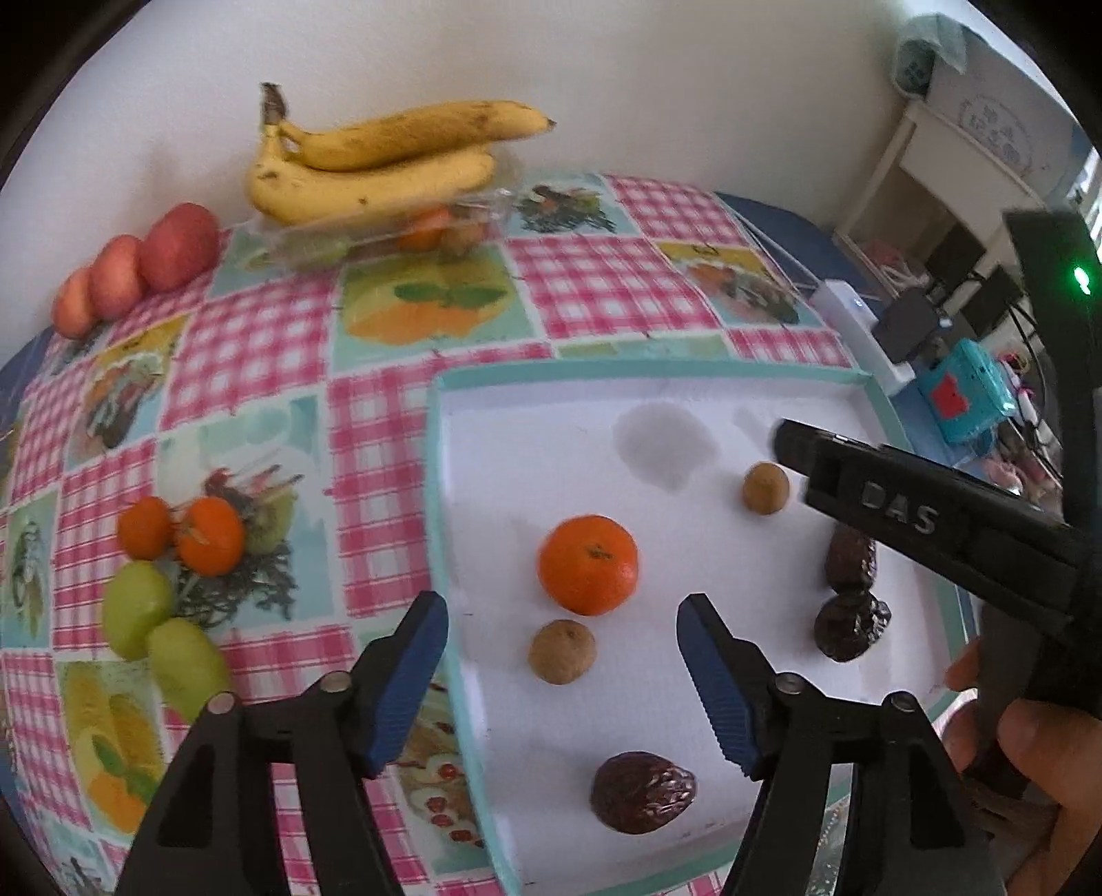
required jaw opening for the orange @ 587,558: 37 mm
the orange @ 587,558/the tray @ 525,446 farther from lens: the tray
